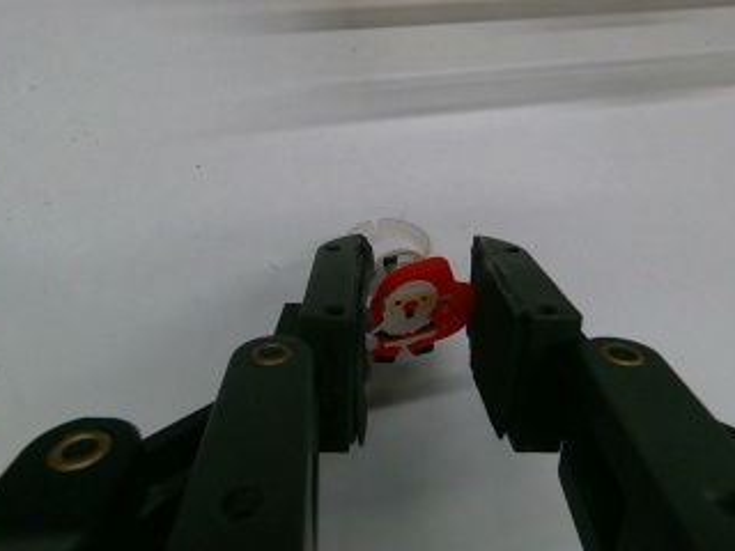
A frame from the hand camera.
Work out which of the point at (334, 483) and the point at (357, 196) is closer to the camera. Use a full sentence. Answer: The point at (334, 483) and the point at (357, 196) differ in depth, and the closer of them is the point at (334, 483).
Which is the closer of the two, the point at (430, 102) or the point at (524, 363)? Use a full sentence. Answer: Of the point at (430, 102) and the point at (524, 363), the lower depth value goes to the point at (524, 363).
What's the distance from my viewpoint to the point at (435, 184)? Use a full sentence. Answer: The z-distance from the camera to the point at (435, 184) is 143 mm.
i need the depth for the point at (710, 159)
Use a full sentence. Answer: The z-distance from the camera to the point at (710, 159) is 157 mm.
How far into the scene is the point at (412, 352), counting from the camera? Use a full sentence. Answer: From the lens, the point at (412, 352) is about 109 mm away.
